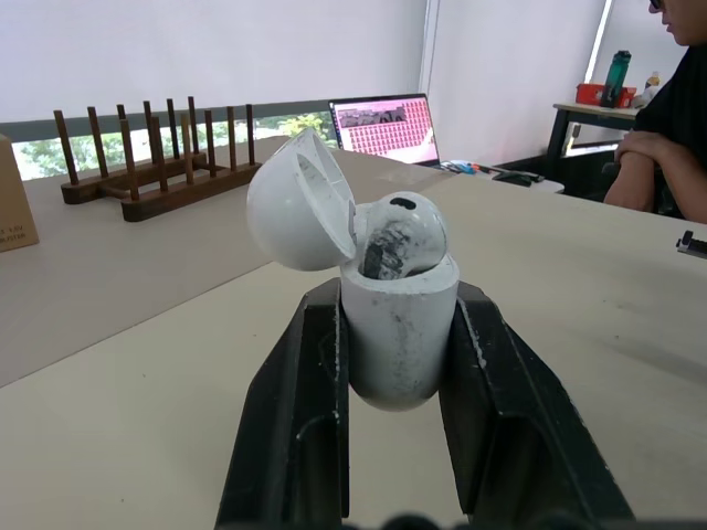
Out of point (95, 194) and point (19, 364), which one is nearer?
point (19, 364)

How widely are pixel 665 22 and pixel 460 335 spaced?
1.084 meters

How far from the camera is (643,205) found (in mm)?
865

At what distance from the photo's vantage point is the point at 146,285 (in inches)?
12.04

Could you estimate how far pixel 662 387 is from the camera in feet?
0.779

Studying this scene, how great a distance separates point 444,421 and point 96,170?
0.574 m

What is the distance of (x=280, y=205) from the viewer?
0.067 metres

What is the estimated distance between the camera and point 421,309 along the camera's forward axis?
0.070 meters

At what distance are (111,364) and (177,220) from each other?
214 millimetres

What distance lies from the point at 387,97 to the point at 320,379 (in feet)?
3.710

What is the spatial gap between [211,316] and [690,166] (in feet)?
3.147

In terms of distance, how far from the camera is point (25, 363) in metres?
0.229

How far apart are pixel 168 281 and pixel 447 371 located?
0.279 metres

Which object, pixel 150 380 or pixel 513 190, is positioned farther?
pixel 513 190

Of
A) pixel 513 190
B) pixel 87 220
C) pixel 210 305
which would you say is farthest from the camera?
pixel 513 190

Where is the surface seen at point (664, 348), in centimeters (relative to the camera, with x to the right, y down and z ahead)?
(19.4, 5.2, 26.9)

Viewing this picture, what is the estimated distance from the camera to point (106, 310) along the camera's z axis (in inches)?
10.84

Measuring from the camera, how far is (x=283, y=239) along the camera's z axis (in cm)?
6.9

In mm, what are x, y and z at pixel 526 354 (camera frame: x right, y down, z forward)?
(27, 14, 68)

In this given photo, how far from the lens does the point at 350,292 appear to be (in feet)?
0.239

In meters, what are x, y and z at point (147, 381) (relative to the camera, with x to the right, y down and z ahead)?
(-0.106, 0.060, 0.223)

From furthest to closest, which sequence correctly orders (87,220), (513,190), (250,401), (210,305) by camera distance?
(513,190), (87,220), (210,305), (250,401)

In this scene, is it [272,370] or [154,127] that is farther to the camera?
[154,127]
